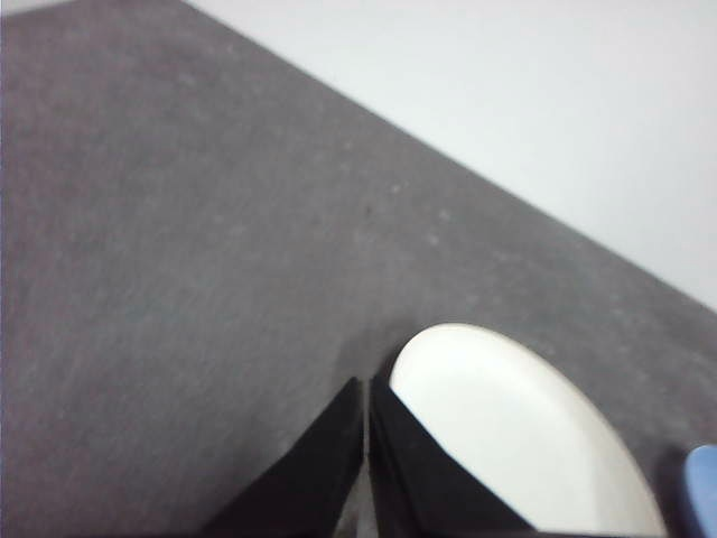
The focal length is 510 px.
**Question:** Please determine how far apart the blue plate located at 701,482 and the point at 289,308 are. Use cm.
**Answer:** 36.4 centimetres.

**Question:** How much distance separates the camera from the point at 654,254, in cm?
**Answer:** 81.0 centimetres.

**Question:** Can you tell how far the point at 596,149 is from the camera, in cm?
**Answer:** 72.5 centimetres.

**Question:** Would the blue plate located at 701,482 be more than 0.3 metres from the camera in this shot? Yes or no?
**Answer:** Yes.

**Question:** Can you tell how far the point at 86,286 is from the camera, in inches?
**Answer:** 10.6 inches.

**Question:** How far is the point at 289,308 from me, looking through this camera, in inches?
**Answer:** 13.2 inches.

